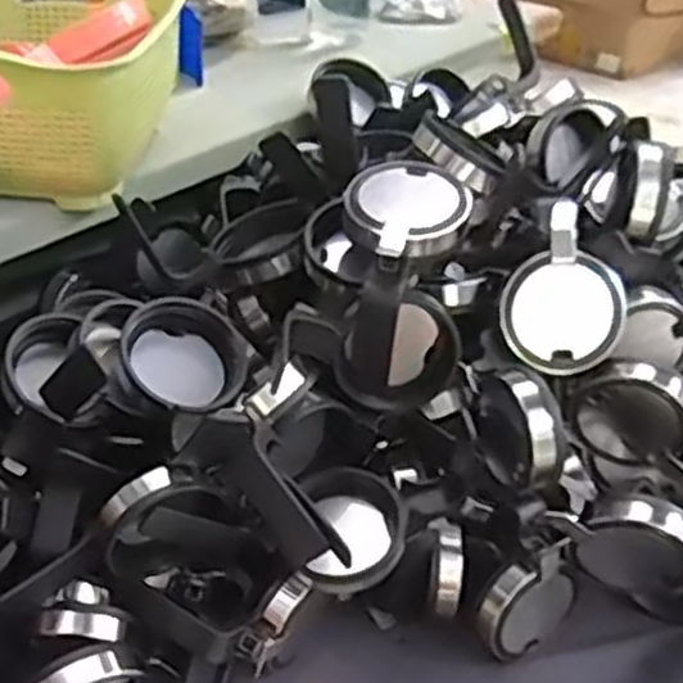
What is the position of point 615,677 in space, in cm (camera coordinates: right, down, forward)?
(16.1, 19.9, 54.9)

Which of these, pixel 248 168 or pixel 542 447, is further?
pixel 248 168

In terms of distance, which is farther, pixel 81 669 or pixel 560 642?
pixel 560 642

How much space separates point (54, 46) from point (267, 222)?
19.8 cm

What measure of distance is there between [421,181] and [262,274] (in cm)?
10.7

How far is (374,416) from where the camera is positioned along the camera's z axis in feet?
1.77

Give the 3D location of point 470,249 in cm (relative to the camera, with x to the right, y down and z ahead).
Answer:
(7.1, -5.0, 53.9)

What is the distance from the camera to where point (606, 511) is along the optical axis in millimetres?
533

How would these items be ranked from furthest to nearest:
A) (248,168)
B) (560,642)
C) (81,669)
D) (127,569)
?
(248,168) > (560,642) > (127,569) > (81,669)

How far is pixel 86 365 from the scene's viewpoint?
42.3 centimetres

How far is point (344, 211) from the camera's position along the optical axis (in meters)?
0.54

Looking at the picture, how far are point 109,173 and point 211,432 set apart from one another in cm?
22.5

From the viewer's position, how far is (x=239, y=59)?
2.989 ft

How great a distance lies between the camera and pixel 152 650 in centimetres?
50.1

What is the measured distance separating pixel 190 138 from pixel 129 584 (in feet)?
1.20

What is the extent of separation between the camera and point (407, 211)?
1.834 feet

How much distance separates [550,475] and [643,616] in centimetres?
15.1

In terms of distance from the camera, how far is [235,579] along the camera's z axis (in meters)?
0.52

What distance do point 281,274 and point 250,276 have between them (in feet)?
0.06

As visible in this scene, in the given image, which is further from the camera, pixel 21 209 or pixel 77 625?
pixel 21 209

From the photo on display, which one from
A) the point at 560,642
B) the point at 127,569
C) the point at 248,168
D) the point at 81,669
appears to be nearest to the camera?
the point at 81,669

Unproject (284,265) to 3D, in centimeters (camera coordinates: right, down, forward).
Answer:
(-3.6, -4.5, 56.3)

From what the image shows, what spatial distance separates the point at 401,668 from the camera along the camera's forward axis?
545mm
